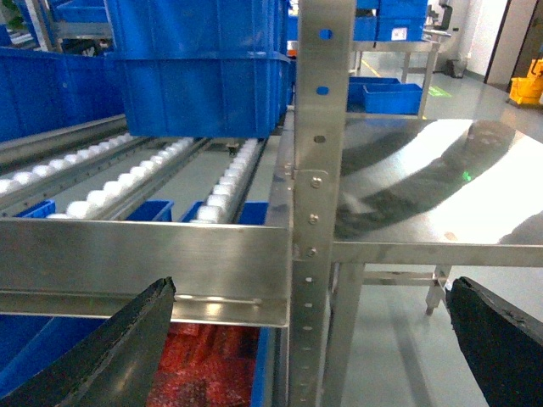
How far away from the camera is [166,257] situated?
0.892ft

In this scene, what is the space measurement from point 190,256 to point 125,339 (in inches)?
7.87

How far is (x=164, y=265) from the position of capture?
0.276 m

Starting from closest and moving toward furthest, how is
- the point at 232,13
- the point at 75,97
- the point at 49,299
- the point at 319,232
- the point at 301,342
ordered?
the point at 49,299 → the point at 319,232 → the point at 301,342 → the point at 232,13 → the point at 75,97

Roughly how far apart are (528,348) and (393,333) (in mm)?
1377

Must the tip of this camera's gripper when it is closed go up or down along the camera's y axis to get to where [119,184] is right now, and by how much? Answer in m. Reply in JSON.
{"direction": "up", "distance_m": 0.057}

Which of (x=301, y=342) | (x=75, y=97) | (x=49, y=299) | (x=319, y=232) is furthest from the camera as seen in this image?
(x=75, y=97)

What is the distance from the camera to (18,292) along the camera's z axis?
30.1 cm

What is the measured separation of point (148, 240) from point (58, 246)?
7.9 cm

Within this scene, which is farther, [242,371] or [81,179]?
[242,371]

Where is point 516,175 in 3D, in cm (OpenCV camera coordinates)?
(45.8, -6.9, 64.9)

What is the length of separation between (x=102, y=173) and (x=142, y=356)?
621mm

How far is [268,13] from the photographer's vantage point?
625 mm

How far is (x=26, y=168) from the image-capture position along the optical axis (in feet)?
1.905

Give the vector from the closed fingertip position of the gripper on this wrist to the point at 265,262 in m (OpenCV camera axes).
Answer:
(-0.018, 0.018, 0.170)

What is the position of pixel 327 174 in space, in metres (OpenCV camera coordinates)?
(0.051, -0.038, 0.351)

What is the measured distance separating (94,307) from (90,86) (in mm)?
707

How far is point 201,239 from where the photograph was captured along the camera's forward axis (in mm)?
263

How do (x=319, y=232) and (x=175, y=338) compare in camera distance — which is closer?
(x=319, y=232)

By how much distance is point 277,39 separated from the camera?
721 mm

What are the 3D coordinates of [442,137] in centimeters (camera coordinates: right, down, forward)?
(40.7, -18.1, 83.8)

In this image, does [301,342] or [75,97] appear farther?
[75,97]

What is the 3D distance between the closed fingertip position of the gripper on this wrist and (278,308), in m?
0.194

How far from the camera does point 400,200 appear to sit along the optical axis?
56.0 cm

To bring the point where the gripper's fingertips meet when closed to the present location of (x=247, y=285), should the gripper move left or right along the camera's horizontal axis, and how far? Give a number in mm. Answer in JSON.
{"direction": "left", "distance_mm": 33}

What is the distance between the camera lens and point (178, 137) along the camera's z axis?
2.364 feet
